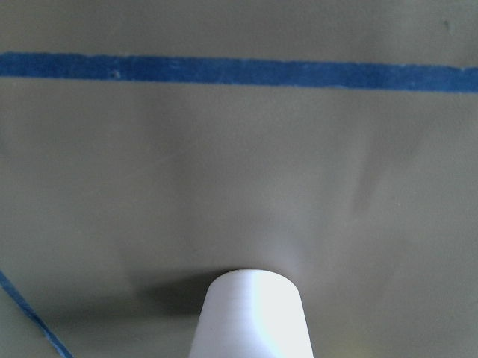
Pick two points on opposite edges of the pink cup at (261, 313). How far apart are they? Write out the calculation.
Actual size ≈ 5.9 cm
Opposite edges: (200, 313), (304, 313)
Apparent size = 304 - 200 = 104 px
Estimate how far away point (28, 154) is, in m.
0.151
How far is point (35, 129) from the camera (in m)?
0.141
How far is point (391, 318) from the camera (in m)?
0.237
